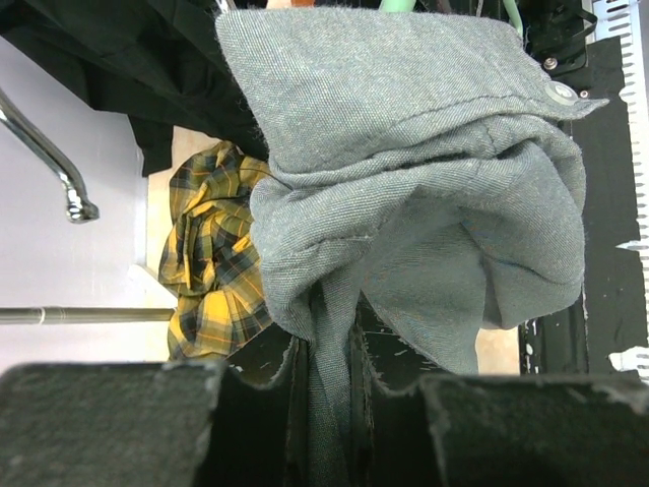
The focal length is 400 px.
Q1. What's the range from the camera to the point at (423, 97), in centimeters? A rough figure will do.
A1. About 10 centimeters

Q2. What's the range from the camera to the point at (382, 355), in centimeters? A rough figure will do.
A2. About 8 centimeters

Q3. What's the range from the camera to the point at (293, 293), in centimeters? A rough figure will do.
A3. About 9 centimeters

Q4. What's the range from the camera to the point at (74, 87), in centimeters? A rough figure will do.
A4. About 70 centimeters

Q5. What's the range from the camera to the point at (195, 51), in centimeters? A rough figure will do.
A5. About 50 centimeters

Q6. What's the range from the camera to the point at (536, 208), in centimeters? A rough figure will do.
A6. About 11 centimeters

